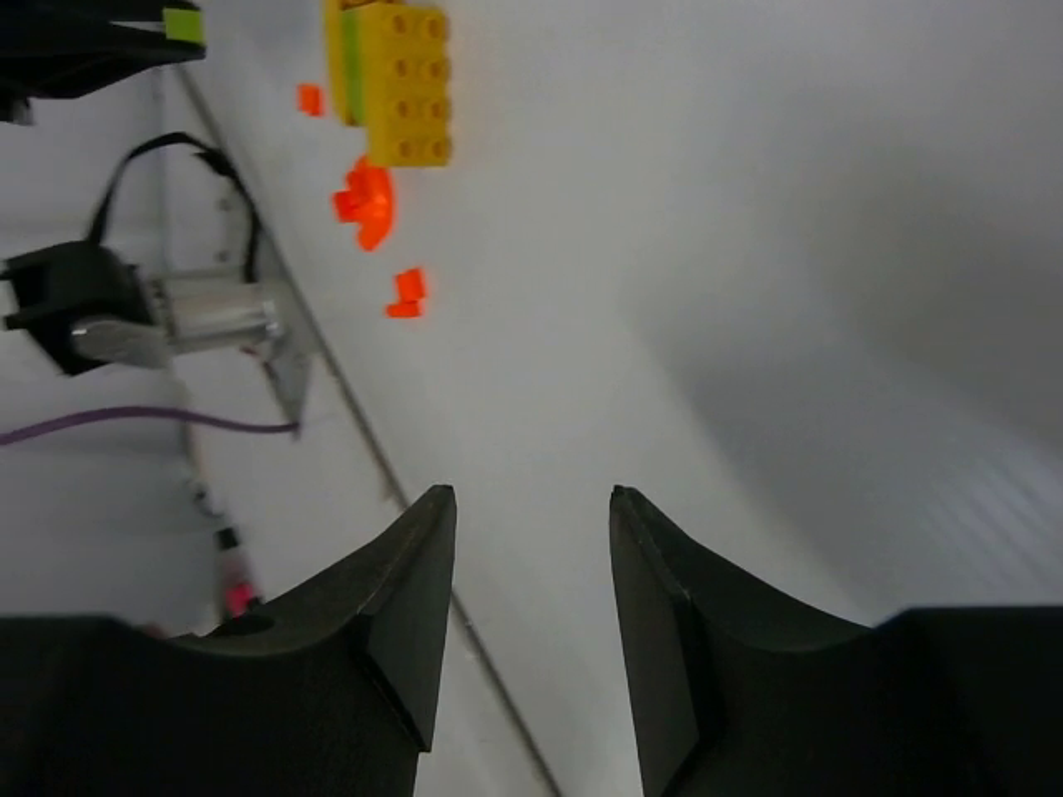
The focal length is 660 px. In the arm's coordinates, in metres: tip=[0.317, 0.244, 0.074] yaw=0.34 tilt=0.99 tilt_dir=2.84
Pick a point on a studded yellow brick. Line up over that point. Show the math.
Studded yellow brick: at (404, 65)
Where the gripper would land: (751, 417)
Offset right in the image: about -0.166 m
Offset up in the image: about 0.116 m
Image right, in the arm's axes = (cos(yaw), sin(yaw)) = (cos(0.34), sin(0.34)) = (0.943, 0.333)
Image up, in the arm's axes = (-sin(yaw), cos(yaw)) = (-0.333, 0.943)
Move = offset right * image right + offset up * image up = -0.166 * (0.943, 0.333) + 0.116 * (-0.333, 0.943) = (-0.195, 0.054) m
New position = tip + move = (0.317, 0.244) + (-0.195, 0.054) = (0.122, 0.298) m
Length of the move = sqrt((-0.195)^2 + 0.054^2) = 0.202 m
Lined up before moving (within 0.02 m)? 0.202 >= 0.02, so no
